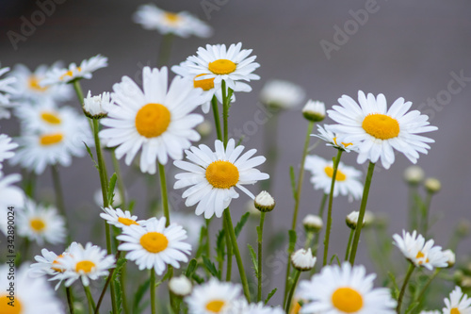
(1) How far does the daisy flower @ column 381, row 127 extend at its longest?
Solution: 47 mm.
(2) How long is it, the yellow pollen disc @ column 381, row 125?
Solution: 16 mm.
